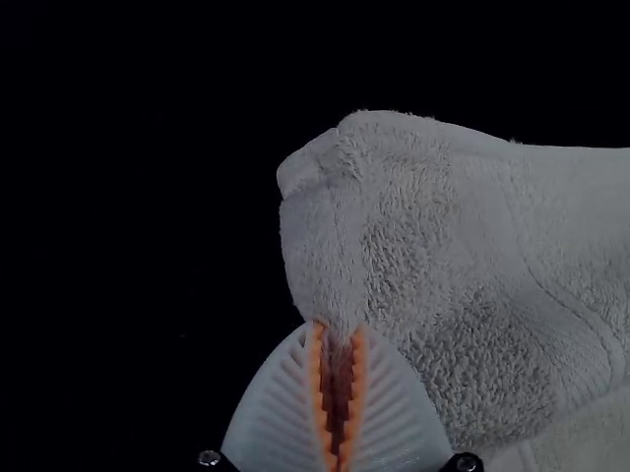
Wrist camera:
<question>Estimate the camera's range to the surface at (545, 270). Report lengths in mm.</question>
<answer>Looks like 165 mm.</answer>
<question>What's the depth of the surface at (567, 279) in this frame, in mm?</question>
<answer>Its depth is about 165 mm.</answer>
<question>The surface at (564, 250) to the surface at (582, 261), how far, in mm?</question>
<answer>Estimated: 8 mm.</answer>
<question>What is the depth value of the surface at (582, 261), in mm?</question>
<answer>I'd say 167 mm.</answer>
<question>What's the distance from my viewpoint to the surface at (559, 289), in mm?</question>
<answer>Close to 164 mm.</answer>
